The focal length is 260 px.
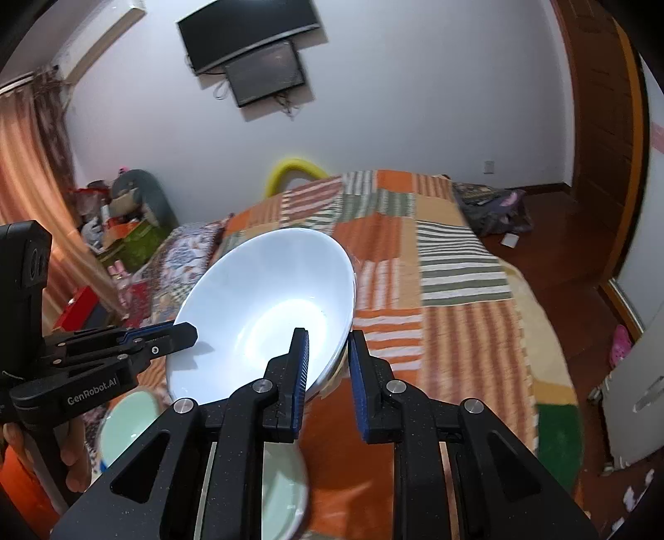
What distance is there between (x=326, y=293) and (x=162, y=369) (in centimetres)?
41.6

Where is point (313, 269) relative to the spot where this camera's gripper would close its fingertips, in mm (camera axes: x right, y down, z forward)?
(-9, -41, 51)

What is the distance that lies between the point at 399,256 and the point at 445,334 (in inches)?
7.13

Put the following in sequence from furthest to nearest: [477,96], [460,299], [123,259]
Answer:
[123,259]
[477,96]
[460,299]

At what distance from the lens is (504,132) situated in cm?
115.9

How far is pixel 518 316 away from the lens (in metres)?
0.253

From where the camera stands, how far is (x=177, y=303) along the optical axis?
658mm

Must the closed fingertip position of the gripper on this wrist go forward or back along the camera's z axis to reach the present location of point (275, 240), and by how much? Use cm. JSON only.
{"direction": "forward", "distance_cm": 6.6}

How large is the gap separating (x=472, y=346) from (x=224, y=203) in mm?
1630

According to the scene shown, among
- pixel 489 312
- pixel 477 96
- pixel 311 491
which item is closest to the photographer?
pixel 311 491

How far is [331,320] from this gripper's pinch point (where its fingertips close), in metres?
0.033

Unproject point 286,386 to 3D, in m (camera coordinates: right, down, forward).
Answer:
(-0.013, 0.038, 0.083)

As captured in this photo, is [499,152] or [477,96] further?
[499,152]

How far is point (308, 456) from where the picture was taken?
8.24 inches

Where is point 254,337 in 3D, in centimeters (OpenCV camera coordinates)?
(-5.5, 4.8, 19.3)

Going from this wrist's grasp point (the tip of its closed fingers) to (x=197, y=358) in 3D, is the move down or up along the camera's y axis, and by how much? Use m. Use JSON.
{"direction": "down", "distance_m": 0.025}

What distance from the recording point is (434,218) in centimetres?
54.4

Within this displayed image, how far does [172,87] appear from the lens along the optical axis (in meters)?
1.008

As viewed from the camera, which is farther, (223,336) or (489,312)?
(489,312)

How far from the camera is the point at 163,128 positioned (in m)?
1.173

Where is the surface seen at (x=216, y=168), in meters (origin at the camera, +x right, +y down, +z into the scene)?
(-0.674, -0.666, 1.382)

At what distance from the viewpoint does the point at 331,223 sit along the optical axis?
613mm

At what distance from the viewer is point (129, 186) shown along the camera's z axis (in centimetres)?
126.2

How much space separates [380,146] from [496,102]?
0.857 metres

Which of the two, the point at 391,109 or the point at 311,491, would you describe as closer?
the point at 311,491

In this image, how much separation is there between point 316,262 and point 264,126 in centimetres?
138.8

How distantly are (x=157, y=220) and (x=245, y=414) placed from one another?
172.9cm
